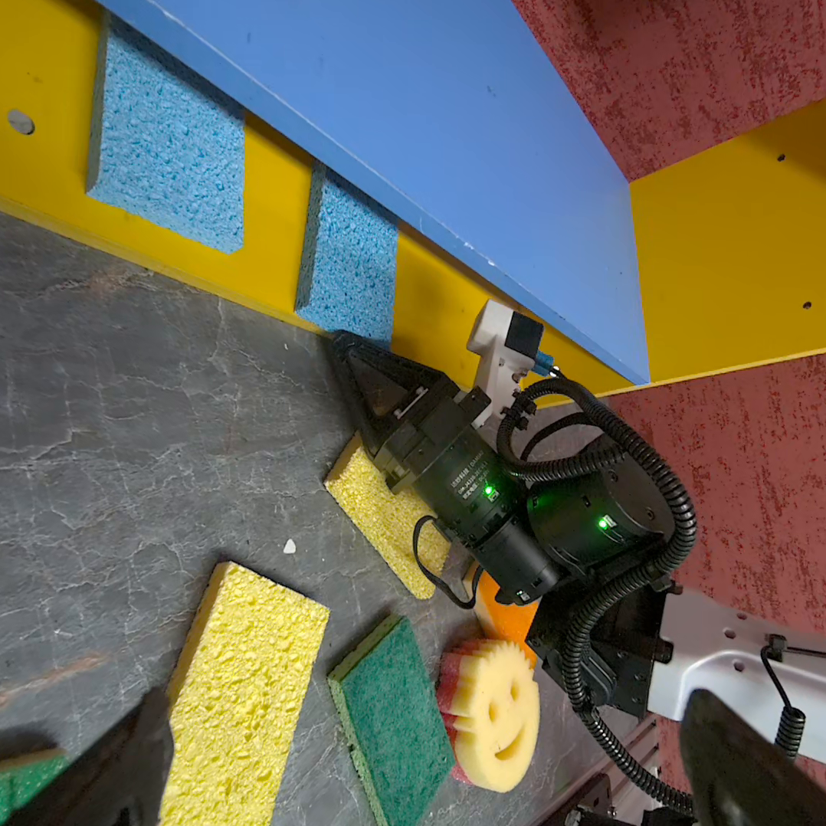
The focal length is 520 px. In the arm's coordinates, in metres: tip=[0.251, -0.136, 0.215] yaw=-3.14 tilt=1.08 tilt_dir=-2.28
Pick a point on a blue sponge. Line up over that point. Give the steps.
Blue sponge: at (168, 126)
Where the gripper would land: (42, 645)
Offset right in the picture: about 0.008 m
Offset up in the picture: about 0.239 m
Picture right, in the arm's axes = (cos(yaw), sin(yaw)) = (cos(-3.14), sin(-3.14)) = (-1.000, -0.002)
Picture up, in the arm's axes = (-sin(yaw), cos(yaw)) = (0.002, -1.000)
Move = offset right * picture right + offset up * picture up = 0.008 * (-1.000, -0.002) + 0.239 * (0.002, -1.000) = (-0.008, -0.239) m
Goal = tip + move = (0.251, -0.136) + (-0.008, -0.239) = (0.243, -0.375) m
Distance to move = sqrt((-0.008)^2 + (-0.239)^2) = 0.239 m
Already lined up (within 0.02 m)? 0.239 >= 0.02, so no
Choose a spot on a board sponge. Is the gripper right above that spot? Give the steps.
Board sponge: at (240, 681)
Where the gripper would land: (42, 645)
Offset right in the picture: about 0.086 m
Offset up in the picture: about -0.022 m
Picture right, in the arm's axes = (cos(yaw), sin(yaw)) = (cos(-3.14), sin(-3.14)) = (-1.000, -0.002)
Picture up, in the arm's axes = (-sin(yaw), cos(yaw)) = (0.002, -1.000)
Move = offset right * picture right + offset up * picture up = 0.086 * (-1.000, -0.002) + (-0.022) * (0.002, -1.000) = (-0.086, 0.022) m
Goal = tip + move = (0.251, -0.136) + (-0.086, 0.022) = (0.165, -0.114) m
Distance to move = sqrt((-0.086)^2 + 0.022^2) = 0.089 m
Lined up (within 0.02 m)? 0.089 >= 0.02, so no
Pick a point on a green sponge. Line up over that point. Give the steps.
Green sponge: at (378, 681)
Where the gripper would land: (42, 645)
Offset right in the picture: about 0.186 m
Offset up in the picture: about -0.035 m
Picture right, in the arm's axes = (cos(yaw), sin(yaw)) = (cos(-3.14), sin(-3.14)) = (-1.000, -0.002)
Picture up, in the arm's axes = (-sin(yaw), cos(yaw)) = (0.002, -1.000)
Move = offset right * picture right + offset up * picture up = 0.186 * (-1.000, -0.002) + (-0.035) * (0.002, -1.000) = (-0.186, 0.035) m
Goal = tip + move = (0.251, -0.136) + (-0.186, 0.035) = (0.065, -0.101) m
Distance to move = sqrt((-0.186)^2 + 0.035^2) = 0.189 m
Already lined up (within 0.02 m)? 0.189 >= 0.02, so no
